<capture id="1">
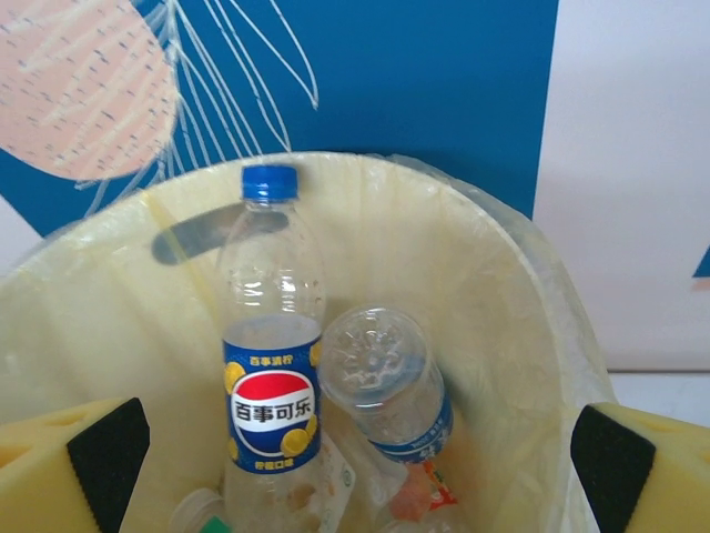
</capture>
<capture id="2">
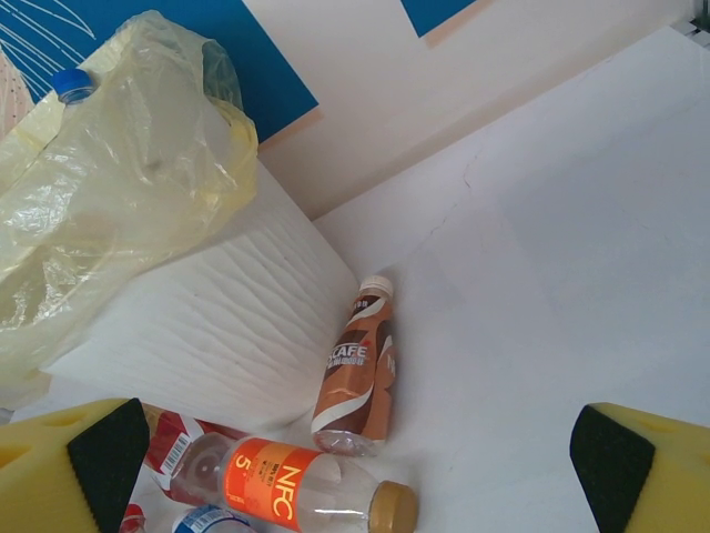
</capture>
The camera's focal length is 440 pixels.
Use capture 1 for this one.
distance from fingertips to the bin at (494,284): 10.3 cm.
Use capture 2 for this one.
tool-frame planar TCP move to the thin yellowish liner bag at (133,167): Left 11.9 cm, up 1.6 cm.
